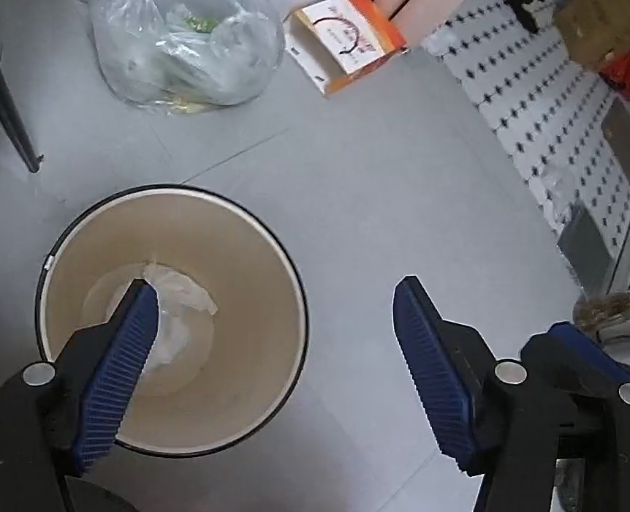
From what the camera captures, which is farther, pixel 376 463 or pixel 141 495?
pixel 376 463

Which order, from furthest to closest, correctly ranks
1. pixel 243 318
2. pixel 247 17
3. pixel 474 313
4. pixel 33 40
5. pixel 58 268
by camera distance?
pixel 474 313 > pixel 33 40 > pixel 247 17 > pixel 243 318 > pixel 58 268

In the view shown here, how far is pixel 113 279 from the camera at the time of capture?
0.560 m

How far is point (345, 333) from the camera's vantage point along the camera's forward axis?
927 millimetres

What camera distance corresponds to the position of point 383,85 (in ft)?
3.783

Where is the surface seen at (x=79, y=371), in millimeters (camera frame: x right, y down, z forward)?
(-48, 26, 83)

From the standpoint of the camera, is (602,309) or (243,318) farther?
(602,309)

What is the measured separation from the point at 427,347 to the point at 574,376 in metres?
0.071

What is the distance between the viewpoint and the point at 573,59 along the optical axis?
1905 millimetres

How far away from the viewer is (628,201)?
175.4cm

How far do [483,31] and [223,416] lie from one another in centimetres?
165.9

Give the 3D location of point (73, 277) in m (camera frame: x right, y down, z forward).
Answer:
(-0.237, 0.030, 0.402)

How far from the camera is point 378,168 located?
3.518ft

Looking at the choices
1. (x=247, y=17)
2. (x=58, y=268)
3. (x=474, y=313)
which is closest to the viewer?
(x=58, y=268)

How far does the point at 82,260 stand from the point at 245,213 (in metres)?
0.173

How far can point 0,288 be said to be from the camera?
0.637 metres

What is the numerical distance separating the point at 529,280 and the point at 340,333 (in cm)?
67.1

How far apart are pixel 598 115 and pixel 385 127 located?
4.886ft

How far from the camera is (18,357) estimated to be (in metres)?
0.630

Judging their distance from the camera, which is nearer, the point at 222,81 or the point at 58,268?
the point at 58,268

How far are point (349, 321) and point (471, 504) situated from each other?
0.595 meters

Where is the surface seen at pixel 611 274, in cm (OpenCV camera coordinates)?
(117.3, 13.0, 150.5)

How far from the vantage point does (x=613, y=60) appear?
191.0cm
